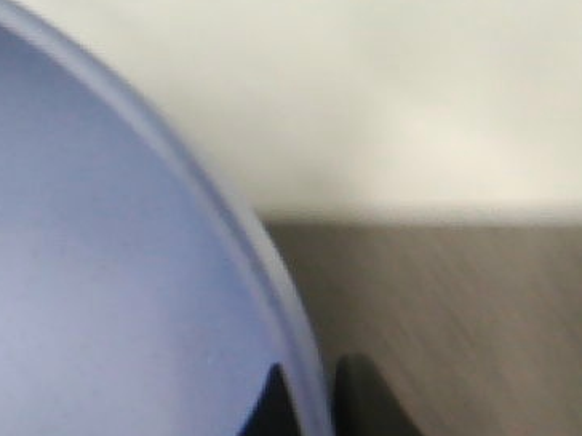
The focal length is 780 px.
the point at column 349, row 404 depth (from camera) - 9.7 centimeters
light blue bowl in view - Yep
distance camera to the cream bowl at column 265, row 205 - Not in the image
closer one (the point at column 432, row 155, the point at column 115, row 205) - The point at column 115, row 205
